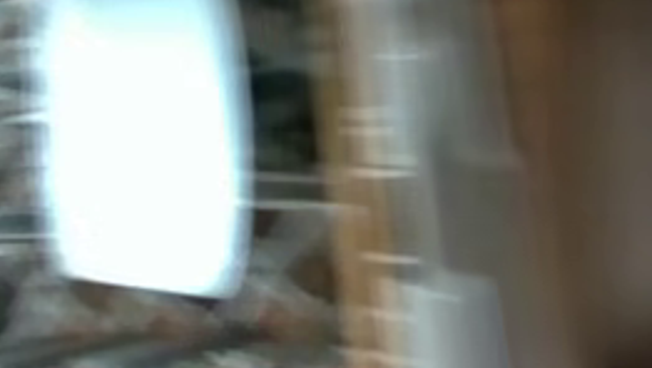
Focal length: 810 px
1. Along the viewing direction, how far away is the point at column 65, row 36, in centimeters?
It's 22.1 cm away.
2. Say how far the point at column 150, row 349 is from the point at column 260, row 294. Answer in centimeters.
5.7 cm
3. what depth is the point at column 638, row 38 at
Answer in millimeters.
Close to 276 mm.
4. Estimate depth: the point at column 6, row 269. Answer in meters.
0.360 m or so.
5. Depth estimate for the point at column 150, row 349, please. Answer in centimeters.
Around 33.3 cm.
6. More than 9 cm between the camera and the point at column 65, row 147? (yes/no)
Yes
